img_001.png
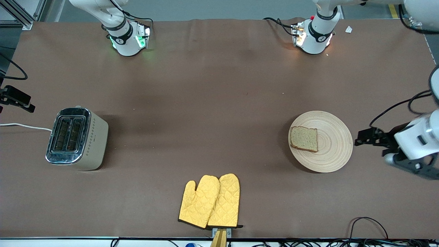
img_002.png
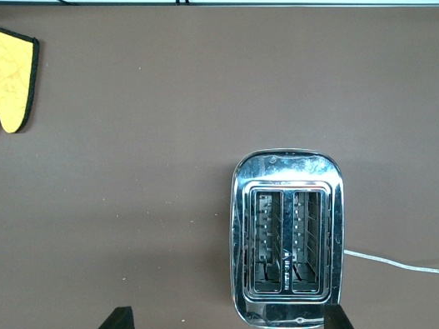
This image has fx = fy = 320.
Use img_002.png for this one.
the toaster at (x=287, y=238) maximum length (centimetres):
24.2
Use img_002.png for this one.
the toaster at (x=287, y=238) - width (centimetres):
15.5
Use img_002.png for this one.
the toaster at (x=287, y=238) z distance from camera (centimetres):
44.0
